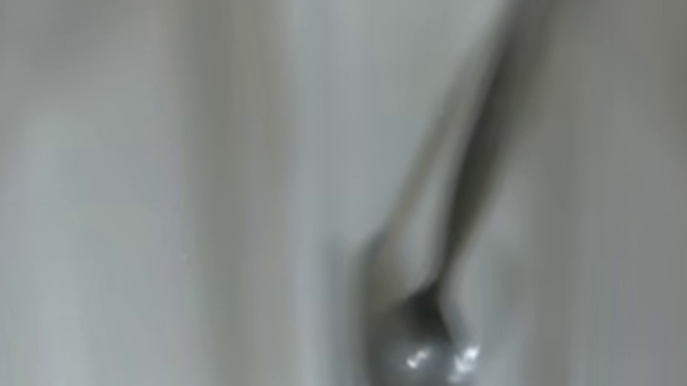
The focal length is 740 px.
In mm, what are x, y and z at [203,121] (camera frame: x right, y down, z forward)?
(-36, -18, 190)

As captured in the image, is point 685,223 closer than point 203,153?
Yes

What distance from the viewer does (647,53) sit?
161 mm

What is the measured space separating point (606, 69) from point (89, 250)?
0.447ft

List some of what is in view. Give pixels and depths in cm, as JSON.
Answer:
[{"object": "small silver metal spoon", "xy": [424, 337], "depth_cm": 19.3}]

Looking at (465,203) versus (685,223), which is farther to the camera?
(465,203)

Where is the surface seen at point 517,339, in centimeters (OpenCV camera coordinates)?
(4.6, 3.9, 19.6)

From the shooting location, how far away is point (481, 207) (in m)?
0.19

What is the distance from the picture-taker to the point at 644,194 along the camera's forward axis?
16.4 centimetres

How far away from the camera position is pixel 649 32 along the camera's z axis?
0.526 ft

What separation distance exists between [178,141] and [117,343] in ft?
0.19

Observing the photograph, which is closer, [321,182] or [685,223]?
[685,223]

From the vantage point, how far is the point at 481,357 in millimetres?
196

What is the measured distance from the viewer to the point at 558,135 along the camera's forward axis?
0.19 metres

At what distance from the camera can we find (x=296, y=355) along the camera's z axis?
0.19 m

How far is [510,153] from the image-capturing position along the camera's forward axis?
19.2 cm

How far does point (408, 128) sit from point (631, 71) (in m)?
0.05

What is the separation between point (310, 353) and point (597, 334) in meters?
0.07
